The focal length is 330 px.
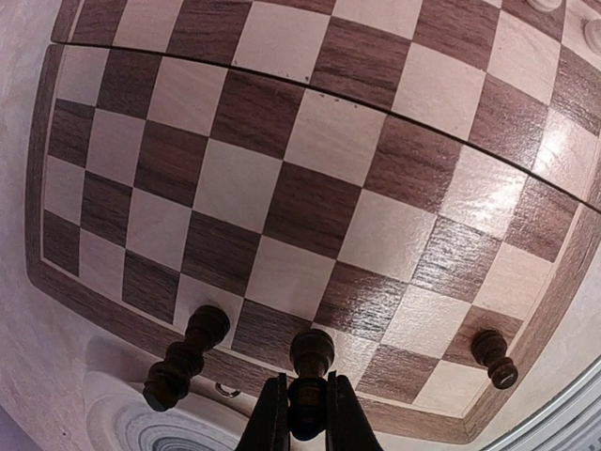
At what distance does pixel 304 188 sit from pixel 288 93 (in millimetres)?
36

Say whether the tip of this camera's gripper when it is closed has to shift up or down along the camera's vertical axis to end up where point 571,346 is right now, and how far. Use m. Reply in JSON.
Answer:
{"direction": "down", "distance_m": 0.023}

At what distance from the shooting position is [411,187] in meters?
0.116

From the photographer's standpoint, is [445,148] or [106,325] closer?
[445,148]

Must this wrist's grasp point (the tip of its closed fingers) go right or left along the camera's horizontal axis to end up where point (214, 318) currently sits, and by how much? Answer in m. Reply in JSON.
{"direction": "left", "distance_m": 0.038}

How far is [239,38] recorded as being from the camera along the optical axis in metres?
0.111

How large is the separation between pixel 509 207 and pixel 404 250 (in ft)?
0.152

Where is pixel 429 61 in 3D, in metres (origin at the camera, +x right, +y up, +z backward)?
(0.046, 0.059, -0.104)

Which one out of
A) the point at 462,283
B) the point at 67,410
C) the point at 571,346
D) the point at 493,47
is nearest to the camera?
the point at 493,47

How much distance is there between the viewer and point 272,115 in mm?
117

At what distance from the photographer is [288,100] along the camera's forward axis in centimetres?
11.5

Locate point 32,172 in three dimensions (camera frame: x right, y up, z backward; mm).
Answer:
(-148, 29, -139)

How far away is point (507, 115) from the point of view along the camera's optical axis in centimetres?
10.4

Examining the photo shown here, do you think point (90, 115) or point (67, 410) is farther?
point (67, 410)

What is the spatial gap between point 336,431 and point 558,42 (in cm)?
15.7

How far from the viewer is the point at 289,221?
0.126 meters

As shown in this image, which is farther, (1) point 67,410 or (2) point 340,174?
(1) point 67,410

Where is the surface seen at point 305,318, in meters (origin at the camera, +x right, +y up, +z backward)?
(0.002, -0.039, -0.136)

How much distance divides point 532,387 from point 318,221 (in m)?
0.178

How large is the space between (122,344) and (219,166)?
147 mm

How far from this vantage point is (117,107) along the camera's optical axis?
0.405 feet

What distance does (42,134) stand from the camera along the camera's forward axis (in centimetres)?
13.2

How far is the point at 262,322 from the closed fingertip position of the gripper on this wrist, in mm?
49

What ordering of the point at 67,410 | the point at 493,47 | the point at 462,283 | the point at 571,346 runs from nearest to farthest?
the point at 493,47 < the point at 462,283 < the point at 571,346 < the point at 67,410

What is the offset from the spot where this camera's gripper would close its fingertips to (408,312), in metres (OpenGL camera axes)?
(0.042, 0.015, -0.034)

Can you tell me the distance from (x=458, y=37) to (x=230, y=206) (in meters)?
0.110

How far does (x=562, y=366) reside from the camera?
151 millimetres
